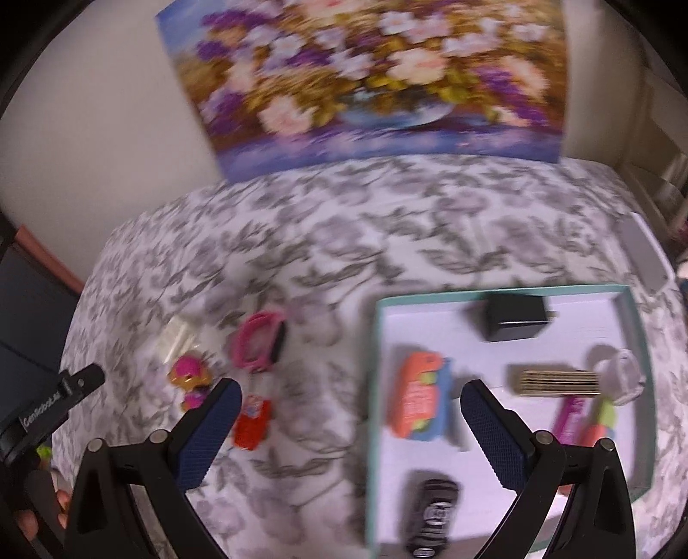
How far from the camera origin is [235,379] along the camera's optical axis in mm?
246

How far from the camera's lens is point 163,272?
1.165 ft

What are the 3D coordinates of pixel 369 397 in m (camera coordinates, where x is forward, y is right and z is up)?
(0.214, 0.018, -0.080)

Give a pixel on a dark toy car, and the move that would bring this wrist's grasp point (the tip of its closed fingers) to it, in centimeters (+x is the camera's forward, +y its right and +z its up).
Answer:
[432,520], offset (0.3, 5.8, -11.7)

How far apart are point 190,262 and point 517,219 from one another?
45.5cm

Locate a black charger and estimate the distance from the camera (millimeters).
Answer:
(514,316), 177 millimeters

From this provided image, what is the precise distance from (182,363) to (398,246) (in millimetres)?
261

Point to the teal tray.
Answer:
(372, 387)

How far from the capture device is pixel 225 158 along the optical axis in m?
0.375

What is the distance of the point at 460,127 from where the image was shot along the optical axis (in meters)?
0.299

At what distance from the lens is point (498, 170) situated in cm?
30.5

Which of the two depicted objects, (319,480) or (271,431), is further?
(271,431)

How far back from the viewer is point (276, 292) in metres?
0.283

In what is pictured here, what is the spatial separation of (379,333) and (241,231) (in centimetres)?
25.6

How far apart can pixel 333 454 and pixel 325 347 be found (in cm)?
9.8

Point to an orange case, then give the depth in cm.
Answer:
(419, 394), 18.5 cm

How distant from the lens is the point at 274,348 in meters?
0.241

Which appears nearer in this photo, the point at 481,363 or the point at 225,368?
the point at 481,363

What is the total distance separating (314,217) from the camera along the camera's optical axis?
323mm

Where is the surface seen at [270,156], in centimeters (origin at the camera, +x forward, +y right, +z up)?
(37.4, -12.9, 24.1)

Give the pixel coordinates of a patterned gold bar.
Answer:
(555,381)

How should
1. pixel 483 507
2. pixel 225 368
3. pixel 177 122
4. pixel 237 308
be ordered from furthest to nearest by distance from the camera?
pixel 177 122 → pixel 237 308 → pixel 225 368 → pixel 483 507
